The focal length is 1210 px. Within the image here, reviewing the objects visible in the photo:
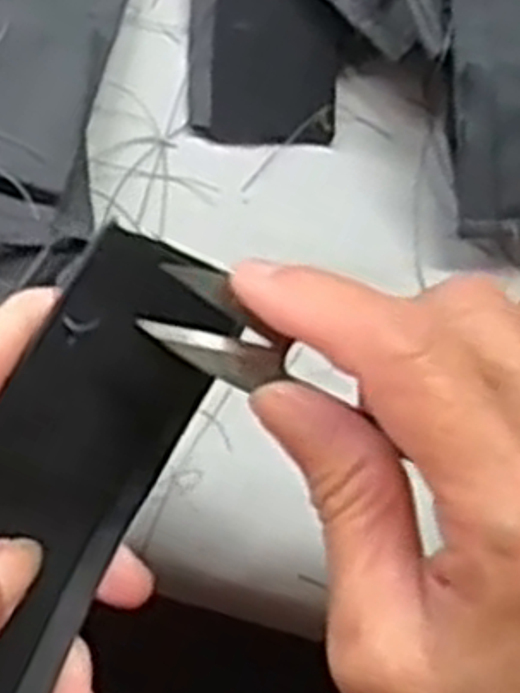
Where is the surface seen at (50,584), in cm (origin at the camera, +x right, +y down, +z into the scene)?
(-4.9, 5.5, 28.7)

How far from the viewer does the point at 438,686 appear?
22.6cm

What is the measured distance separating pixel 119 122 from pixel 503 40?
11.6 centimetres

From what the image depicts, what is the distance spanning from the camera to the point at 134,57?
36.6 cm

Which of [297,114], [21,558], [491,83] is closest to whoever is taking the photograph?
[21,558]

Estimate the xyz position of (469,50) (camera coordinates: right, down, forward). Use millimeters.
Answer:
(58, -82, 332)

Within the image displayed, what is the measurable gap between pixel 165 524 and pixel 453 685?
0.445ft

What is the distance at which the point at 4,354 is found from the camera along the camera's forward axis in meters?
0.261

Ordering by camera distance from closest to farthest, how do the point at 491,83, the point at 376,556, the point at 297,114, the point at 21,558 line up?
the point at 376,556, the point at 21,558, the point at 491,83, the point at 297,114

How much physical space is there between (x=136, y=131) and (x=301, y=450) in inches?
5.99

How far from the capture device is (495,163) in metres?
0.341

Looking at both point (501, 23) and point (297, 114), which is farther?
point (297, 114)

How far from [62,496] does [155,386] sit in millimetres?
34

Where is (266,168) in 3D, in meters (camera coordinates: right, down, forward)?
(0.002, -0.054, 0.364)

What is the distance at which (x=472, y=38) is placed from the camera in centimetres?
33.2

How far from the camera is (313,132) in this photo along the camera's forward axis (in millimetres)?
364

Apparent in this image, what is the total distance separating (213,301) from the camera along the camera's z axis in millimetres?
260

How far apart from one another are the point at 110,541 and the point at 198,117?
0.449ft

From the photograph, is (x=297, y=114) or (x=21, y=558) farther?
(x=297, y=114)

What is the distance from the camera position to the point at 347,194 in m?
0.363

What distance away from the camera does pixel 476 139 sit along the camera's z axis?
33.7cm

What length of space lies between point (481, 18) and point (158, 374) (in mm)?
139
